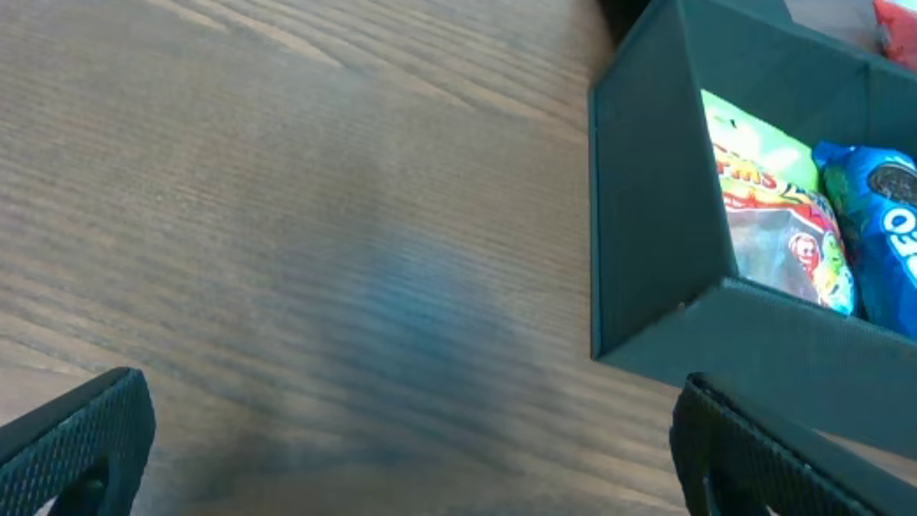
If I'm looking through this camera, how far away is the small blue packet?
A. 27.5 centimetres
B. 16.9 centimetres

A. 27.5 centimetres

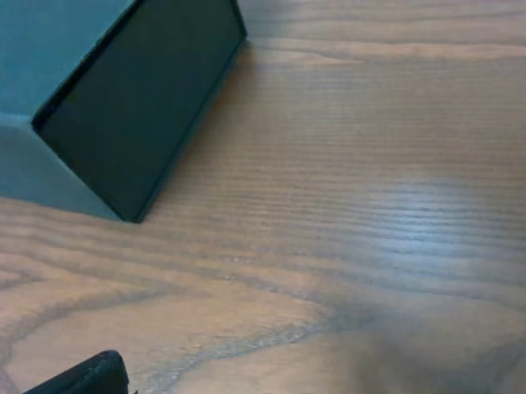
If I'm looking through this camera, how far away is the box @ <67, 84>?
A. 18.5 centimetres
B. 10.6 centimetres

A. 18.5 centimetres

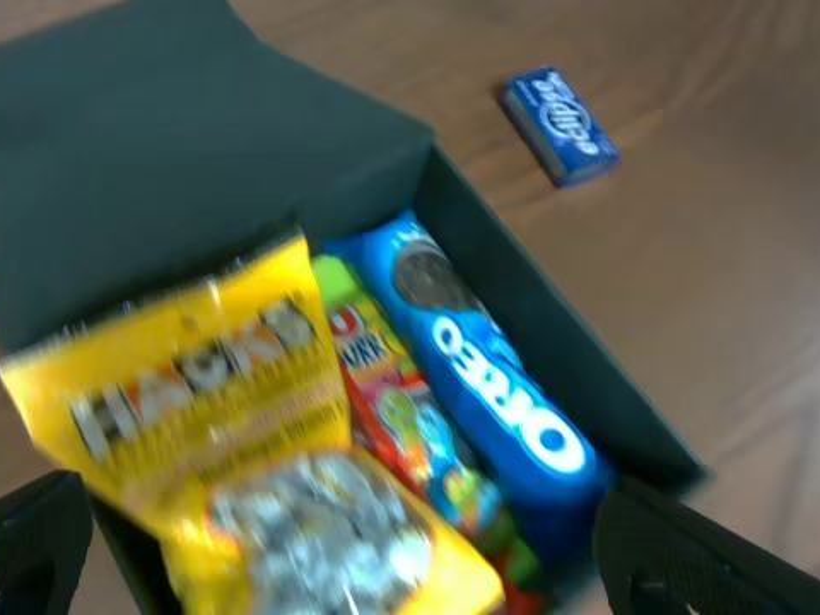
If I'm looking through this camera, how far away is the small blue packet @ <571, 146>?
A. 57.0 centimetres
B. 33.7 centimetres
C. 20.0 centimetres
D. 96.3 centimetres

B. 33.7 centimetres

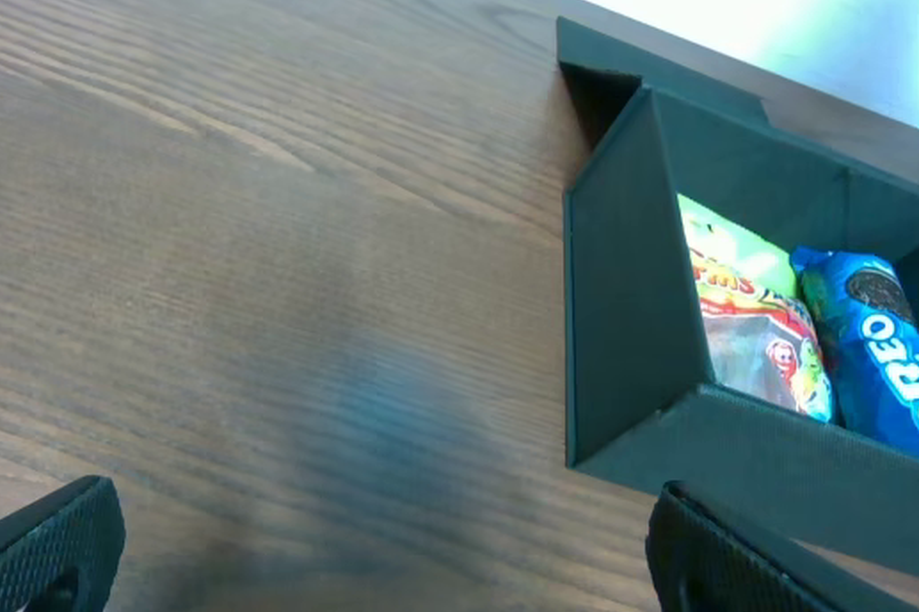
If I'm looking through this camera, how far away is the small blue packet?
A. 12.6 centimetres
B. 2.6 centimetres
C. 27.5 centimetres
D. 5.8 centimetres

C. 27.5 centimetres

